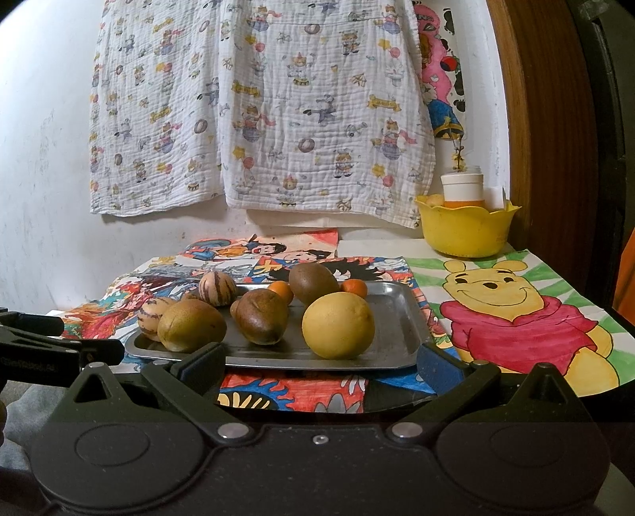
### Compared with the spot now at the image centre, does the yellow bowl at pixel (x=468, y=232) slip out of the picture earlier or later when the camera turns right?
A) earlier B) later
B) later

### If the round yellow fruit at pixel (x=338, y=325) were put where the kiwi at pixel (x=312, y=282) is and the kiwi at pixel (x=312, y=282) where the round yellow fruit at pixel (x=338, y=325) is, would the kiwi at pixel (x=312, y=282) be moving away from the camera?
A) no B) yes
A) no

